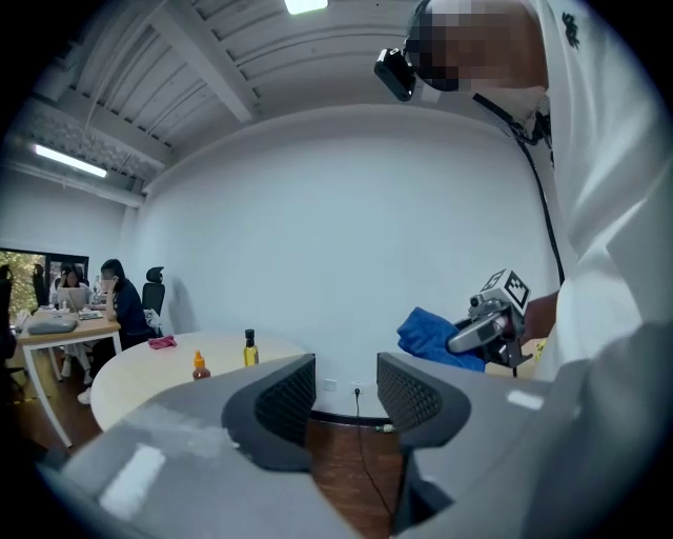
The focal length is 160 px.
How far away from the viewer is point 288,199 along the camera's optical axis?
1.12 metres

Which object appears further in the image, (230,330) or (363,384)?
(230,330)

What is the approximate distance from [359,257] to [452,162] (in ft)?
3.63

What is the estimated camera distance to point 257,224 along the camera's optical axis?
114.9cm

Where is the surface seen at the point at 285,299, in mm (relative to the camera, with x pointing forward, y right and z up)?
(1088, -376, -202)

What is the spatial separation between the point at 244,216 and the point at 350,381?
153.4 cm

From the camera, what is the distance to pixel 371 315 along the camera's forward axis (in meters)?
1.01

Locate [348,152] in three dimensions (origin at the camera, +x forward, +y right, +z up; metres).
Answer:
(1.076, 0.081, 0.938)

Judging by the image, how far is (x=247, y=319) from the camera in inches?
44.24

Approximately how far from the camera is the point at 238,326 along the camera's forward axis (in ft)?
3.72

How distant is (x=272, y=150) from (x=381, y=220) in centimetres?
116.9

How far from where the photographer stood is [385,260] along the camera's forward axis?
101.0 cm

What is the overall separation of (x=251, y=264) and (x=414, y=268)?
118.2cm

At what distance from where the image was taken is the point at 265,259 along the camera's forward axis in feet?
3.69

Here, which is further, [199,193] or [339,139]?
[199,193]

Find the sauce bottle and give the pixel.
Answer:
(197, 365)

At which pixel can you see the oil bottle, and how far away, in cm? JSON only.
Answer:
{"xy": [250, 347], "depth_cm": 48.8}

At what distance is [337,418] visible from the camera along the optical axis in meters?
1.00
